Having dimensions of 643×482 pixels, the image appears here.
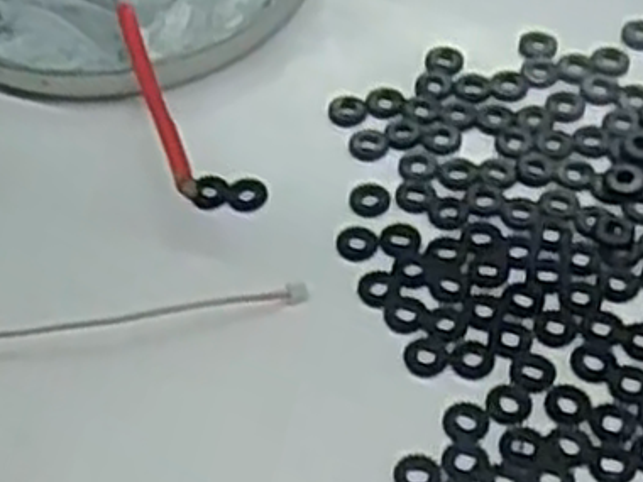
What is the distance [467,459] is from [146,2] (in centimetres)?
18.0

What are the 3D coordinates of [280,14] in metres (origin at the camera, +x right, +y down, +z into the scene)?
(-0.013, -0.068, 0.374)

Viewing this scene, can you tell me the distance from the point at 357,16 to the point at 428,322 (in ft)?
0.36

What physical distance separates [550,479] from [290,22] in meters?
0.16

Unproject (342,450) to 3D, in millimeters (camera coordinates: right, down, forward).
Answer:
(5, 48, 281)

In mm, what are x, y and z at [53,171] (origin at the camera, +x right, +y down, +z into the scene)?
(-73, -19, 337)

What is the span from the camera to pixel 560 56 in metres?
0.36

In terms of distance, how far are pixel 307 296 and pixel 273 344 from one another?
0.051 ft

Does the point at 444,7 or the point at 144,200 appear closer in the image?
the point at 144,200

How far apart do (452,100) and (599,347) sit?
0.288ft

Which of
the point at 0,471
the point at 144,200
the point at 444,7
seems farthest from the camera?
the point at 444,7

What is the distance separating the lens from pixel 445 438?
281 millimetres

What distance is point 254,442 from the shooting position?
28.4cm

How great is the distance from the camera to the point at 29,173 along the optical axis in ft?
1.10

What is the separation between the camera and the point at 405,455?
0.915 feet

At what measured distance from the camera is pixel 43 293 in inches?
12.31

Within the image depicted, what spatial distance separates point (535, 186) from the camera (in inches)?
12.90

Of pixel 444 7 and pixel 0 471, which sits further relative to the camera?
pixel 444 7

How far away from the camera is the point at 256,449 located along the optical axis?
0.28 metres

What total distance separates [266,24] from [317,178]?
64 mm

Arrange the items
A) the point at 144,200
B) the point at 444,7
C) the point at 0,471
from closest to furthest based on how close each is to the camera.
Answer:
the point at 0,471, the point at 144,200, the point at 444,7

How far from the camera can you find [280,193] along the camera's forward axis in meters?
0.33

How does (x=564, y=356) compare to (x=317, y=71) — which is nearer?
(x=564, y=356)
